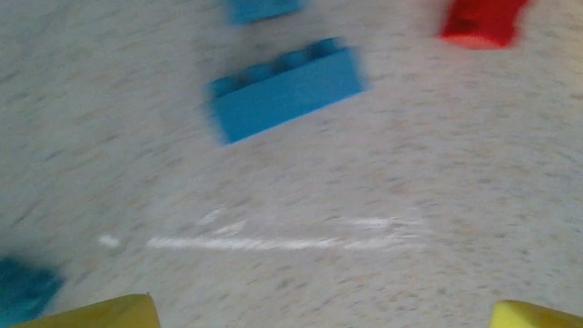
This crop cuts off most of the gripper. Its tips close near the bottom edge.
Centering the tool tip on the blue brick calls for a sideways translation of 0.015 m to the left.
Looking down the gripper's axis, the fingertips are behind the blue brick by 0.083 m.
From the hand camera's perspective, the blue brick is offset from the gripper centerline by 0.034 m up.
